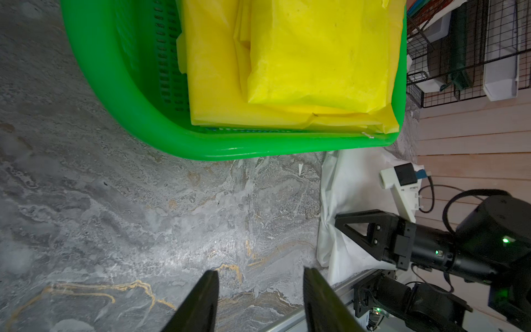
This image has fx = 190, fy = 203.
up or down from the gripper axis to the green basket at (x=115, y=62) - Up.
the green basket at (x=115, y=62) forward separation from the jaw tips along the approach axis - 3.8 centimetres.
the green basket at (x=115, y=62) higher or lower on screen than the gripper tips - Higher.
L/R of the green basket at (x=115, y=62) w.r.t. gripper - Left.
